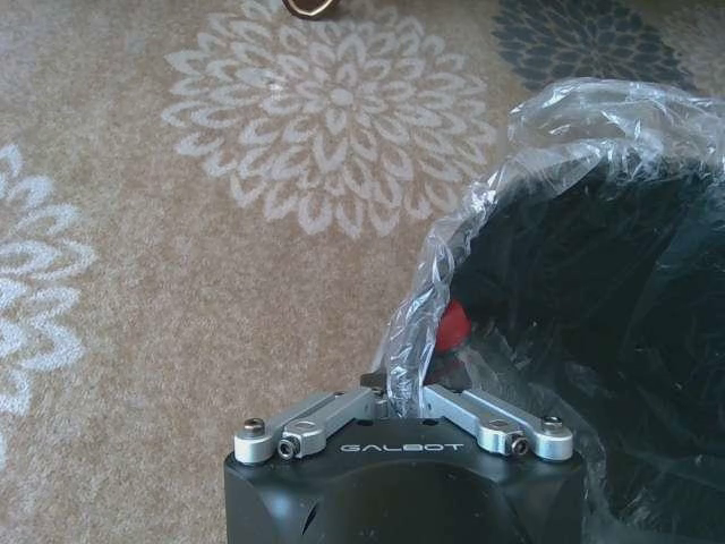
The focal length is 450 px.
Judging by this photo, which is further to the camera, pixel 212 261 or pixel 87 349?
pixel 212 261

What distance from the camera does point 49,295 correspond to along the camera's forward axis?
426mm

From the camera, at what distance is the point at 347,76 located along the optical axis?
0.625 metres

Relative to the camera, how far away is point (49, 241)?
0.447 meters

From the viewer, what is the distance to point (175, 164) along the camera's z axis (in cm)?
51.2

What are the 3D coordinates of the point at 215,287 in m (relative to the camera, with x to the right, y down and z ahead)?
(-0.154, 0.009, 0.462)

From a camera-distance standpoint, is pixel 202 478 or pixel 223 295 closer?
pixel 202 478

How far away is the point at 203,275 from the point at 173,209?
8.9cm

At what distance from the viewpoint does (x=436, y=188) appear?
0.573 metres

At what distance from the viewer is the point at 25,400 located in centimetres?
38.6

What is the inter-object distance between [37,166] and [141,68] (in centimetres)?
18.0

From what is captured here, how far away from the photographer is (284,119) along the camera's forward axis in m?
0.571

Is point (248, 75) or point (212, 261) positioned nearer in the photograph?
point (212, 261)

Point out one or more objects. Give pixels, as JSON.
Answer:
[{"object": "clear liner", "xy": [544, 125]}]

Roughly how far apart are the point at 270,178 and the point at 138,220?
0.152 m

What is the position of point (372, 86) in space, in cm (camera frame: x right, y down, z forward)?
(1.1, -27.0, 62.6)

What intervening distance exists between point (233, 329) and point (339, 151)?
26.3 cm

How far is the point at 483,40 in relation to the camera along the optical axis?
719 mm
